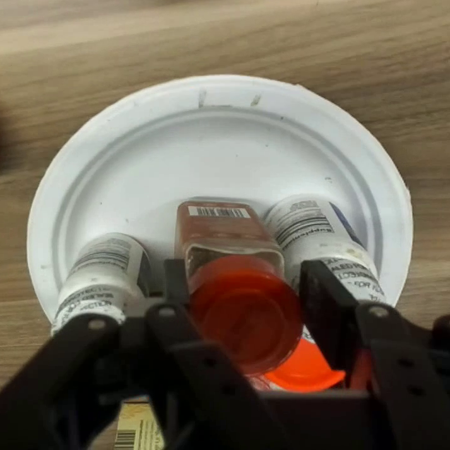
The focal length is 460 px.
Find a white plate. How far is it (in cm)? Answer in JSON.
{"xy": [242, 138], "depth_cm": 25.0}
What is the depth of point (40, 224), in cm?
26.2
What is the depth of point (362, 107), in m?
0.24
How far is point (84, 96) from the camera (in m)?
0.25
